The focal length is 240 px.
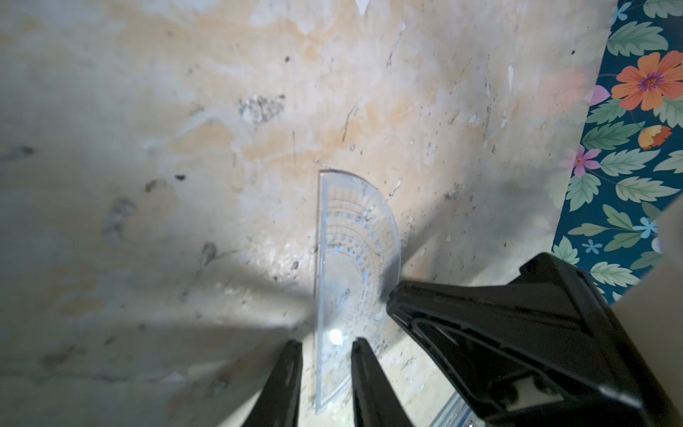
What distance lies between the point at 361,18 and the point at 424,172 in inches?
3.05

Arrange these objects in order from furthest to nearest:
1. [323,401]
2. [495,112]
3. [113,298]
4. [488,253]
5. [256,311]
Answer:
1. [488,253]
2. [495,112]
3. [323,401]
4. [256,311]
5. [113,298]

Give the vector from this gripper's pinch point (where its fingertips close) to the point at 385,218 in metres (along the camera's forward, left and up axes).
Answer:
(0.024, -0.028, 0.049)

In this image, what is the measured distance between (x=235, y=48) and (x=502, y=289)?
14.1cm

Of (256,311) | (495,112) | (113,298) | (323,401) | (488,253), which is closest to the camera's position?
(113,298)

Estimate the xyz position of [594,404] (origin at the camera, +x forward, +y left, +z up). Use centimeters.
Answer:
(8.8, -9.8, -6.5)

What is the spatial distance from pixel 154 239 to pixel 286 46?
0.06 m

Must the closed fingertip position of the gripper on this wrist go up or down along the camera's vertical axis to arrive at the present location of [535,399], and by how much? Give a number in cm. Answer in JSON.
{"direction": "down", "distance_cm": 2.2}

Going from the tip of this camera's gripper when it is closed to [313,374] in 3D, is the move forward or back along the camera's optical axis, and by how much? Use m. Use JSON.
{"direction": "back", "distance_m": 0.023}

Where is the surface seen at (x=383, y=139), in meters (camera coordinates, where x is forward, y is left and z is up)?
(0.108, -0.024, 0.032)

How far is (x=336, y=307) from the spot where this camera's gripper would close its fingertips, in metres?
0.02

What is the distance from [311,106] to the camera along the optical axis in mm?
81

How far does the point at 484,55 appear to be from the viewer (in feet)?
0.50

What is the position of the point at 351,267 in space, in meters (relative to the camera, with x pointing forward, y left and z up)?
(0.111, -0.010, -0.023)

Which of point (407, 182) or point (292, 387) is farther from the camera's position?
point (407, 182)

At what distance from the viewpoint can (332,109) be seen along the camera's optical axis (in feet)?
0.28

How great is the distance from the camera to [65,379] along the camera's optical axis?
0.06 meters

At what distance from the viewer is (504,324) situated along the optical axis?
0.331 feet

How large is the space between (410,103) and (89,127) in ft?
0.38

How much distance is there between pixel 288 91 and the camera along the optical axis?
7.5cm

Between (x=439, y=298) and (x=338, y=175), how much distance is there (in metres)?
0.07

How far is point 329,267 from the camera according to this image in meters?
0.10

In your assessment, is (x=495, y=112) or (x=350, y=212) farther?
(x=495, y=112)

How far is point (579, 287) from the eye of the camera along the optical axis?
120mm

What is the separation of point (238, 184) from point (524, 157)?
0.31 m

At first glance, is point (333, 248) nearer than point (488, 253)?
Yes

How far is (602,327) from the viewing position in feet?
0.35
